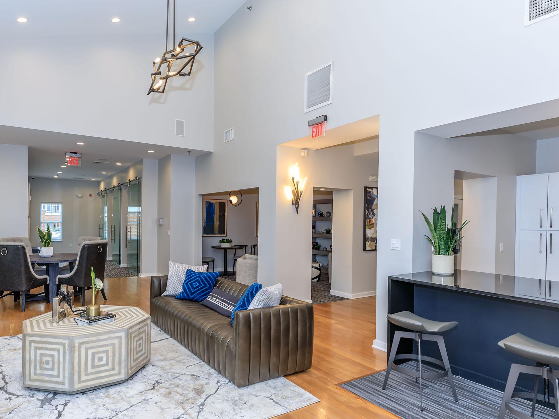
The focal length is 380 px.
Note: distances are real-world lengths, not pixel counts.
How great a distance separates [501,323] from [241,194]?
6.25 m

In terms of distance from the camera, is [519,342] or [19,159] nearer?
[519,342]

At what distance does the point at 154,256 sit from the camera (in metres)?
8.72

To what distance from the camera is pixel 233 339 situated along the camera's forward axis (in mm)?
3105

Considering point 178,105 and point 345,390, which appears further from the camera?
point 178,105

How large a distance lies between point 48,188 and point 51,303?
897cm

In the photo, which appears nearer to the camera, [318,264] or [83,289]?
[83,289]

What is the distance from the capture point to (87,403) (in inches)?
105

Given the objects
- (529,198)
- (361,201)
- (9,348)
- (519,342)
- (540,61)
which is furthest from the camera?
(361,201)

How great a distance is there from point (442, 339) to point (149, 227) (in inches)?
283

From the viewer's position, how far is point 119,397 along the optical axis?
9.16ft

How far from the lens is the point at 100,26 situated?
6.01 m

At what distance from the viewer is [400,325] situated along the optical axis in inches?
124

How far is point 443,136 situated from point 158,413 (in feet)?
12.8

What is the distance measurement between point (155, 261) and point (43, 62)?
184 inches

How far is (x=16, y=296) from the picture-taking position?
5925 mm

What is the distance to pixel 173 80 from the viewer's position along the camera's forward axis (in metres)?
7.24

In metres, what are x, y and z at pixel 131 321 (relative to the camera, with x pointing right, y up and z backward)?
(-1.31, -0.99, -3.20)

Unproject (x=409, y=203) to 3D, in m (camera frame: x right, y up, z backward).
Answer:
(1.33, 0.05, -4.07)

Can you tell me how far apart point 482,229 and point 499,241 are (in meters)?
0.26

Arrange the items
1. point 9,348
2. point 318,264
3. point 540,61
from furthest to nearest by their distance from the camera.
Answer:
point 318,264 > point 9,348 > point 540,61

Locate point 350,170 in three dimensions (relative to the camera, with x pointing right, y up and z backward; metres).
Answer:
(1.23, 0.68, -6.90)

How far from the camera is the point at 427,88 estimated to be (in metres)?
3.92
